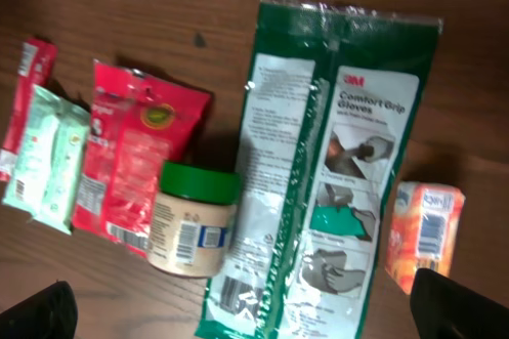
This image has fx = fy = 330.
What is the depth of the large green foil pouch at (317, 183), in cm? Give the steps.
Physical size ~ 12.5 cm
Endpoints: (237, 168), (386, 197)
Apparent size = sqrt((386 - 237)**2 + (197 - 168)**2) = 152 px
Depth = focal length * physical size / apparent size = 330 * 12.5 / 152 = 27.1 cm
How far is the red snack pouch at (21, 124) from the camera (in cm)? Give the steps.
Physical size ~ 15.3 cm
Endpoints: (7, 181), (42, 40)
Apparent size = sqrt((42 - 7)**2 + (181 - 40)**2) = 145 px
Depth = focal length * physical size / apparent size = 330 * 15.3 / 145 = 34.8 cm
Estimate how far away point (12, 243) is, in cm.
37.0
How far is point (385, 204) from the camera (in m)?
0.269
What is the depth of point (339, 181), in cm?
25.9
